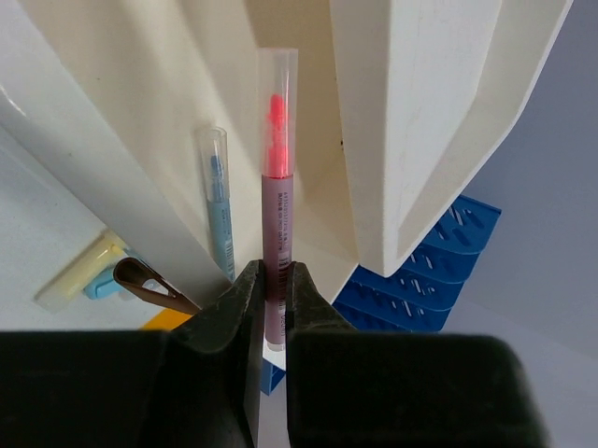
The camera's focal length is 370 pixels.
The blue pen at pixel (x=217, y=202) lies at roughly 21.6 cm from the camera.
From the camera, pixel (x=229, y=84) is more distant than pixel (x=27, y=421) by 16.9 cm.
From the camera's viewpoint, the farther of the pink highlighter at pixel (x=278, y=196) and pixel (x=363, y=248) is pixel (x=363, y=248).
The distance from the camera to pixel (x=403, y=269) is 49.4 cm.
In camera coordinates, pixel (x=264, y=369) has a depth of 53.4 cm.
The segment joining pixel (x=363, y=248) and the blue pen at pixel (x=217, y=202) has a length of 9.8 cm.
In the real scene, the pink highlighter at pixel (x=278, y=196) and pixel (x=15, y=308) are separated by 29.9 cm, point to point.
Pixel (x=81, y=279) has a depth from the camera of 33.5 cm.
